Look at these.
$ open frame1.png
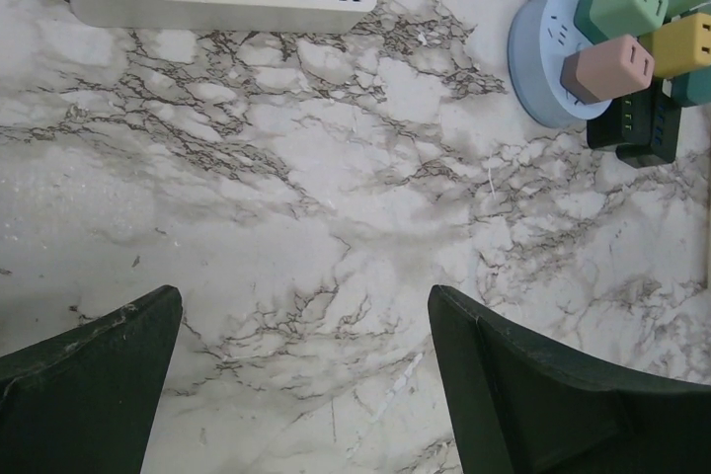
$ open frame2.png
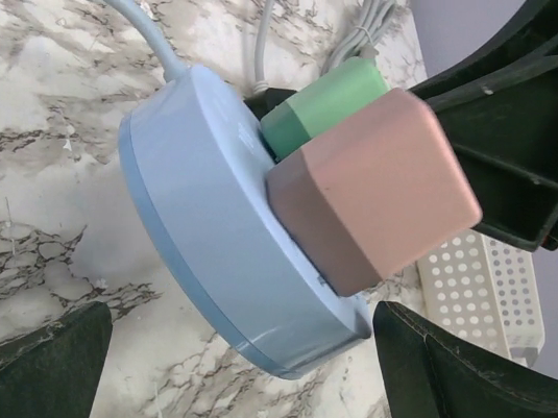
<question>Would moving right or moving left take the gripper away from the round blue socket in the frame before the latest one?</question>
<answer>Left.</answer>
